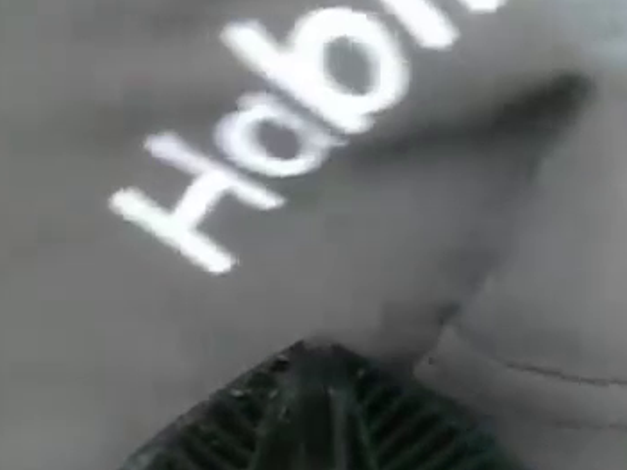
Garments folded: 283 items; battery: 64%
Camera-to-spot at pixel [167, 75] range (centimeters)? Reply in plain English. The photo places the spot at pixel [167, 75] at a depth of 12.7 cm.
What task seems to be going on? Handling or folding a garment
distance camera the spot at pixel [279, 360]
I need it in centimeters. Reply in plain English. The depth at the spot at pixel [279, 360] is 13.1 cm.
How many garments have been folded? 283 items have been folded.
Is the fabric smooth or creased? Creased, with a fold on the right
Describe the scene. Grey fabric, which looks like a garment, fills most of the view, with large white lettering running diagonally across the upper part. A dark, ribbed gripper tip shows at the bottom edge, and there are creases and a seam-like line toward the right. The picture is rather blurry.
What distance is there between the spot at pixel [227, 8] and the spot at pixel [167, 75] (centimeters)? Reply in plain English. The spot at pixel [227, 8] and the spot at pixel [167, 75] are 1.4 cm apart.
